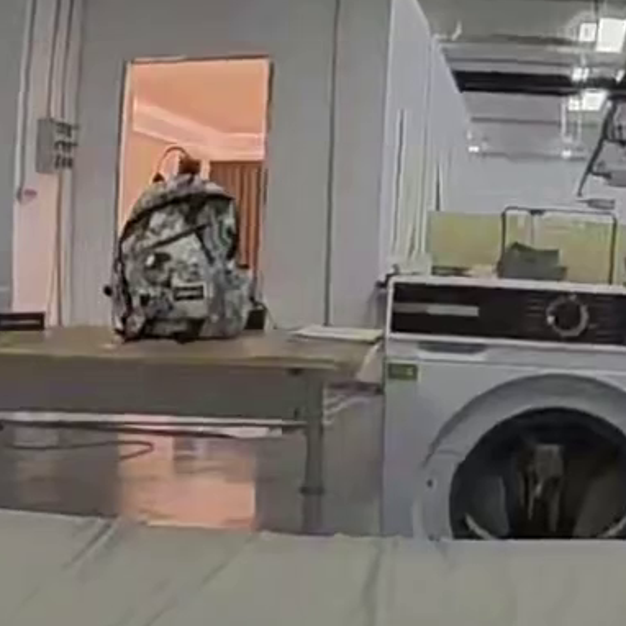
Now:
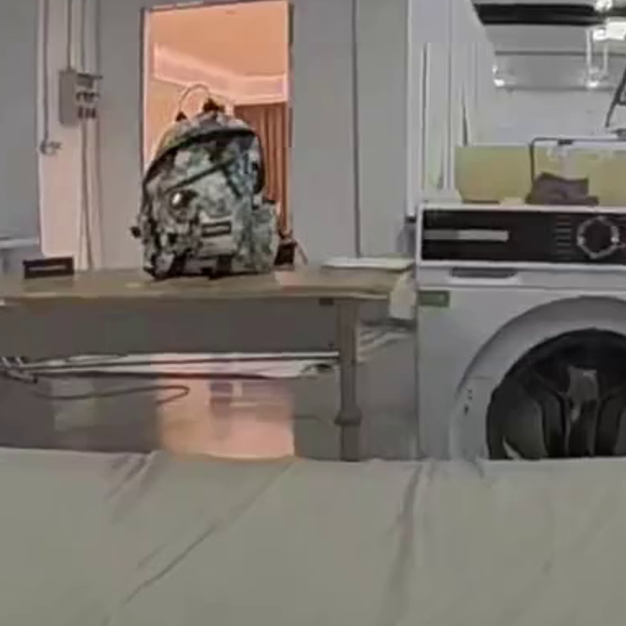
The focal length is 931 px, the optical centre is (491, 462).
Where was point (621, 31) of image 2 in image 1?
[596, 103]
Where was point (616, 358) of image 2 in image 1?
[581, 435]
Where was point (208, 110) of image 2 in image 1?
[185, 170]
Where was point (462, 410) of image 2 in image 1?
[426, 484]
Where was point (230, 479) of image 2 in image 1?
[193, 549]
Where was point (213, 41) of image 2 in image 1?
[193, 97]
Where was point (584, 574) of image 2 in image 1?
out of view
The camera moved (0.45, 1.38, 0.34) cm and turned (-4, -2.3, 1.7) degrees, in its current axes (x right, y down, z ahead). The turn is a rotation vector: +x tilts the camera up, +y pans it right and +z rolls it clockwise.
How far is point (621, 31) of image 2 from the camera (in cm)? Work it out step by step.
In image 1: (596, 103)
Lens distortion: too large to triangulate
Depth by eye ≈ 719.5 cm
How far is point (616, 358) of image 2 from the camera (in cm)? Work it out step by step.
In image 1: (581, 435)
Lens distortion: small
Corrected for the turn = (581, 435) rotated by (4, 2.3, -1.7) degrees = (618, 366)
Shift in y = 366 - 358 = 8 px, too small to triangulate
Depth by eye ≈ 159.5 cm
